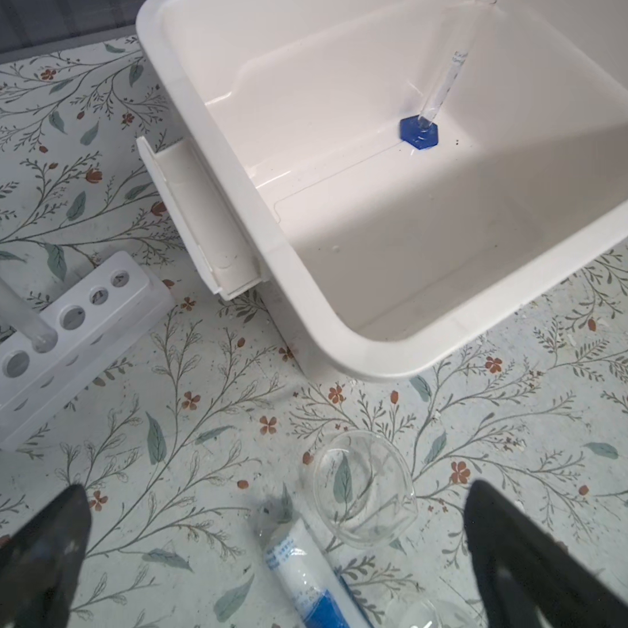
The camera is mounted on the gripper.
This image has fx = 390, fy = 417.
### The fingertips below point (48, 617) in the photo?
no

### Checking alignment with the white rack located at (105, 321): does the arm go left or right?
left

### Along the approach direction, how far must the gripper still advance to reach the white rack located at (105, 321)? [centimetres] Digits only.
17.3

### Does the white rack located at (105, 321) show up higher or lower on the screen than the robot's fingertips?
higher

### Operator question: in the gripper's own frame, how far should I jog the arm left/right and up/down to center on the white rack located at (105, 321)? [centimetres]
left 11.7; down 5.7

